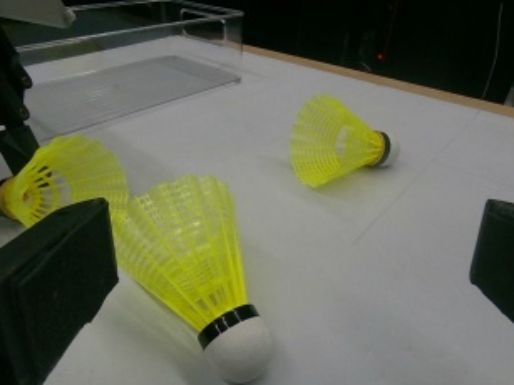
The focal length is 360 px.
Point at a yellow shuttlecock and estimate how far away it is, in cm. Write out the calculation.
Position in the image: (335, 144)
Endpoints: (312, 186), (357, 120)
Apparent size = sqrt((357 - 312)^2 + (186 - 120)^2) = 80 px
True size ≈ 5.5 cm
Distance = focal length * true size / apparent size = 360 * 5.5 / 80 = 24.8 cm
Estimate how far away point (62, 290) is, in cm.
6.5
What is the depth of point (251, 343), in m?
0.136
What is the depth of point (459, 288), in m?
0.190
